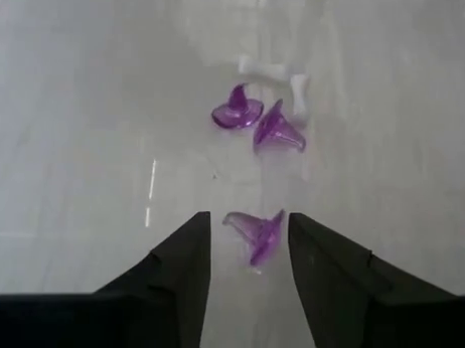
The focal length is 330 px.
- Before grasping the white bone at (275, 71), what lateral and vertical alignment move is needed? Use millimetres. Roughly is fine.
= 16 to the right, then 46 up
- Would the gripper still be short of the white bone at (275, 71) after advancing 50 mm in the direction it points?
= Yes.
